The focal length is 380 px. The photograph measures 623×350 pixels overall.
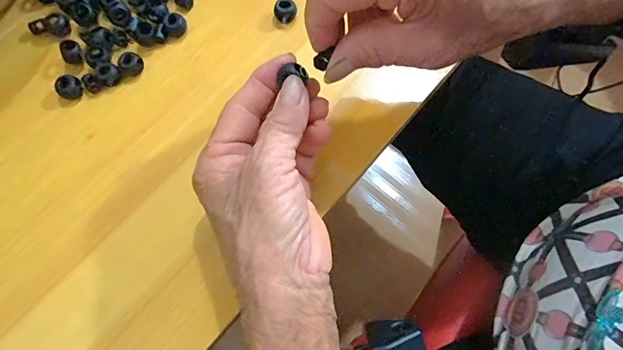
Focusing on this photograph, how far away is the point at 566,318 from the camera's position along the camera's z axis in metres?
0.244

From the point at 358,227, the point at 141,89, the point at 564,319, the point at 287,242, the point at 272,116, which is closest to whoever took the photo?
the point at 287,242

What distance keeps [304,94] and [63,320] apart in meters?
0.211

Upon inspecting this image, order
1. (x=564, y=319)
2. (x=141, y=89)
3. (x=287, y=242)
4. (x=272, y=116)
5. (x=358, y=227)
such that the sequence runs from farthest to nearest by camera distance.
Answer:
(x=358, y=227) > (x=141, y=89) > (x=564, y=319) > (x=272, y=116) > (x=287, y=242)

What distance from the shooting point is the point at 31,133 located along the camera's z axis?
28.1 cm

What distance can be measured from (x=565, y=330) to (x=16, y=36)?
1.501 feet

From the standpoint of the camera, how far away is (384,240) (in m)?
0.740

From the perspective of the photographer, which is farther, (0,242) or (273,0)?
(273,0)

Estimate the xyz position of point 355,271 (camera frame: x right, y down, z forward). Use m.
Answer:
(0.083, 0.185, 0.722)

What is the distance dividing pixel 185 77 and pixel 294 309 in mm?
201

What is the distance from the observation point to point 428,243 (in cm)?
73.5

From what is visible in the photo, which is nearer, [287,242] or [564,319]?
[287,242]

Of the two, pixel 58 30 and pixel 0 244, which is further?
pixel 58 30

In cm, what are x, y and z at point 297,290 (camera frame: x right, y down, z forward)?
(-0.6, 5.4, 17.6)

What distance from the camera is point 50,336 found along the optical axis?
0.779 ft

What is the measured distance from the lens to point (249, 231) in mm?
174

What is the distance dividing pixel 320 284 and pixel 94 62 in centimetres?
23.9

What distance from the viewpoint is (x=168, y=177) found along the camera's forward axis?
0.897 ft

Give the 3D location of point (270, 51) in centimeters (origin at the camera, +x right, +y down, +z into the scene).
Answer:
(-3.2, -9.7, 29.6)

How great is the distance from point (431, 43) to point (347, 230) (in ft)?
1.941

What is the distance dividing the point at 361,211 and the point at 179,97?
20.78 inches

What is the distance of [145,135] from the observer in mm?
280

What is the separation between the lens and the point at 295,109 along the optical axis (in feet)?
0.656
